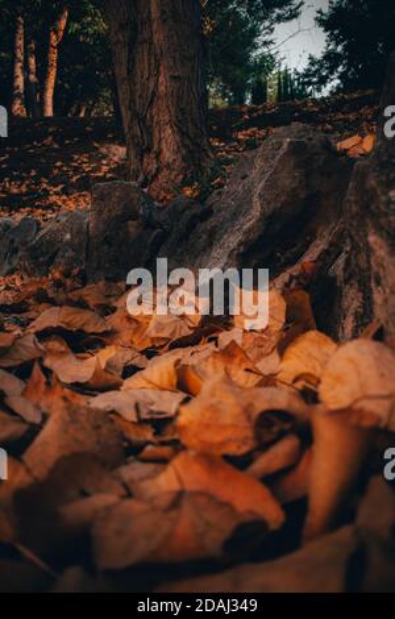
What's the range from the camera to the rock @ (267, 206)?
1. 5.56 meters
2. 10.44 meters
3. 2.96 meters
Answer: 3.
